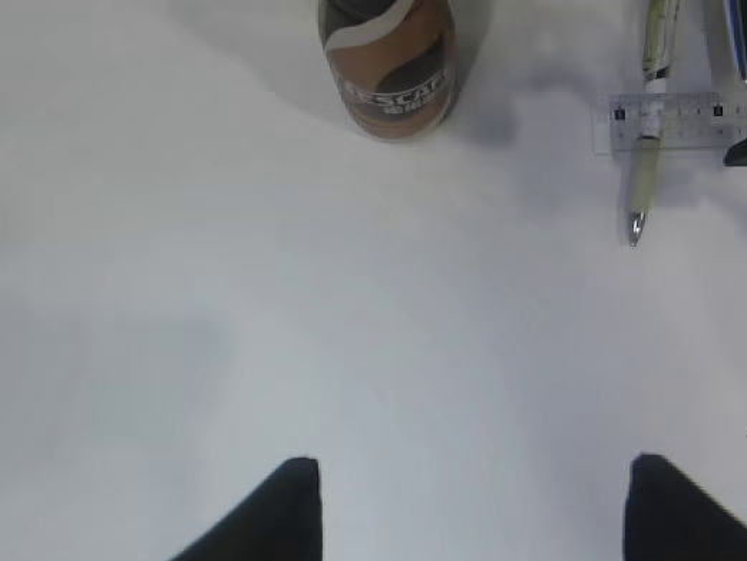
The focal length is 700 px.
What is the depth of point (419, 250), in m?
0.360
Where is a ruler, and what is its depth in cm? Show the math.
Location: (698, 122)
Edges: (689, 93), (692, 148)
Apparent span = √((692 - 689)² + (148 - 93)²) = 55 px
Real span ≈ 2.8 cm
Distance from the camera = focal length · real span / apparent span = 700 · 2.8 / 55 = 35.6 cm
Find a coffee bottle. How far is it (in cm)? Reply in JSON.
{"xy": [390, 49], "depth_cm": 27.0}
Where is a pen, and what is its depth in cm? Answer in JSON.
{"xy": [651, 129], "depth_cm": 35.9}
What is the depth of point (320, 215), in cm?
36.1
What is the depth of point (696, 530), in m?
0.092
